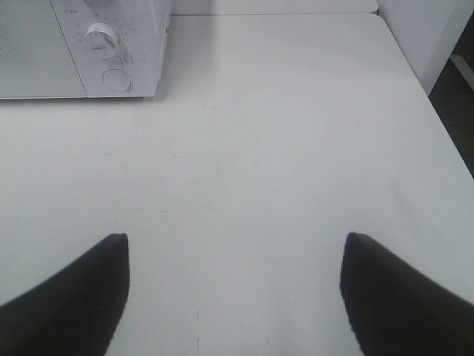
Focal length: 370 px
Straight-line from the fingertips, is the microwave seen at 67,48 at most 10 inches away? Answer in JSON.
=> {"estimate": false}
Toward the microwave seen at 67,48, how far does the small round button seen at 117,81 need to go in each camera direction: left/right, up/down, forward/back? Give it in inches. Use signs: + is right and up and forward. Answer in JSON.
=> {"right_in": -1.9, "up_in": 1.2, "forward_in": -1.5}
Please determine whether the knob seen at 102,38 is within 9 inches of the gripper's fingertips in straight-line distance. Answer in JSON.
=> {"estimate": false}
